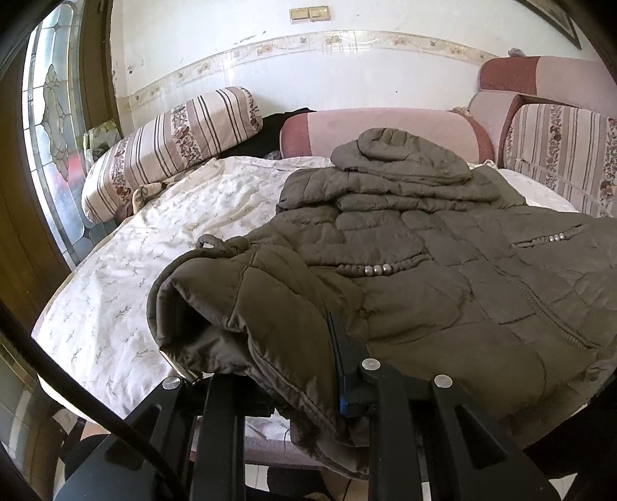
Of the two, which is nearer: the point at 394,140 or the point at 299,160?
the point at 394,140

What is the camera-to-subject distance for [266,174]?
67.8cm

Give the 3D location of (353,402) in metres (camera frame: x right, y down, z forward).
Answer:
(0.015, 0.047, 0.066)

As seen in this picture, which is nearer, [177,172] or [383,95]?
[177,172]

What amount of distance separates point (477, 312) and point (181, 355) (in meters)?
0.23

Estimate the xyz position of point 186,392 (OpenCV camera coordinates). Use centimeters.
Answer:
(-4.4, 4.9, 6.8)

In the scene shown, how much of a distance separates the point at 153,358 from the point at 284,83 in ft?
3.46

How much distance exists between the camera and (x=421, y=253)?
9.45 inches

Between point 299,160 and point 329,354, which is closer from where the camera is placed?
point 329,354

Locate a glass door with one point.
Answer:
(49, 126)

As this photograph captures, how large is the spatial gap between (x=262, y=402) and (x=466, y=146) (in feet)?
3.07

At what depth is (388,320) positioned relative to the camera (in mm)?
175

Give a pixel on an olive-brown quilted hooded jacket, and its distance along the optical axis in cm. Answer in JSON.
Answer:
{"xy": [444, 251], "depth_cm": 23.9}

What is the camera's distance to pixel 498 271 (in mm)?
200

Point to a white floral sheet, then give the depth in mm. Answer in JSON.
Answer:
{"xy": [161, 230], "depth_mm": 453}

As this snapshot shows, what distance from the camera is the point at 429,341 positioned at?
15.6 cm

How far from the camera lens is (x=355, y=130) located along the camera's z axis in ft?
2.21

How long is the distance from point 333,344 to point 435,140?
82.9 centimetres

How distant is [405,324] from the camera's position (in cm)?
16.8

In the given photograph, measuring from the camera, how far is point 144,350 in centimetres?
17.9
